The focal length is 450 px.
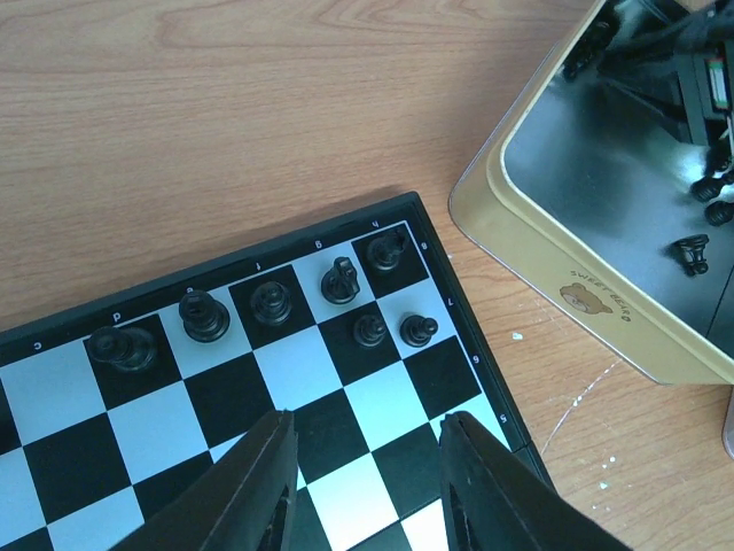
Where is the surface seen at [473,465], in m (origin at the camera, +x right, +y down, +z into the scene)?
(0.018, 0.031, 0.073)

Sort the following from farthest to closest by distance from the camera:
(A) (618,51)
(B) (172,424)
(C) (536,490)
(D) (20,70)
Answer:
(A) (618,51), (D) (20,70), (B) (172,424), (C) (536,490)

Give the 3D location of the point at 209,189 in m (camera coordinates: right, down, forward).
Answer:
(-0.080, -0.045, 0.233)

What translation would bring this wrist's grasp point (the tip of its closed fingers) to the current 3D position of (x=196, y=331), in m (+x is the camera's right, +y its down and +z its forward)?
(-0.071, -0.012, 0.092)

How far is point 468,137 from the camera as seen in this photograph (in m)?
0.277

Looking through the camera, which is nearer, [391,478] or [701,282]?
[391,478]

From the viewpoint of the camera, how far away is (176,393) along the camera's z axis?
0.627 feet

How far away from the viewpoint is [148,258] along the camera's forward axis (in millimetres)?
218

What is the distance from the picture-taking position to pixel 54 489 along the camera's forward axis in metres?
0.174

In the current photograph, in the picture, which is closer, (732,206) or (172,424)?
(172,424)

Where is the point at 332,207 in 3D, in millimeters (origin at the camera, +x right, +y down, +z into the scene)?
(-17, -38, 246)

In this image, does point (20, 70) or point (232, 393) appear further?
point (20, 70)

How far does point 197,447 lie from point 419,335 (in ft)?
0.357

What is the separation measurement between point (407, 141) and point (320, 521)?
0.672ft

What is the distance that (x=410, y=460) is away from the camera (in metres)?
0.207

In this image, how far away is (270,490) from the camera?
77 mm

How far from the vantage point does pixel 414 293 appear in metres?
0.227

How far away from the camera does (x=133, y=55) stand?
0.241m

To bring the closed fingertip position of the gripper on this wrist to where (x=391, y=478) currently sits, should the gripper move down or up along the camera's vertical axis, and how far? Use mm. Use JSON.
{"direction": "down", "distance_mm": 57}

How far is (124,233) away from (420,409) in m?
0.167

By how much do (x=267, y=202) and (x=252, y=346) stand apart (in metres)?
0.079

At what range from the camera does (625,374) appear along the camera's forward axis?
0.862 ft

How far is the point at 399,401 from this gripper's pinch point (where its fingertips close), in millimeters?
121

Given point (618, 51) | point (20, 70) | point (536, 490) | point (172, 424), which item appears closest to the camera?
point (536, 490)

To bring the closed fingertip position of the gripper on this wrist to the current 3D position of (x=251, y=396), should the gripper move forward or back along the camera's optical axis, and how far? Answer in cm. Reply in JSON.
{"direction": "forward", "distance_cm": 10.3}

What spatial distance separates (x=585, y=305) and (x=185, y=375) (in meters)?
0.201

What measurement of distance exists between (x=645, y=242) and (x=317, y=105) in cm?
22.4
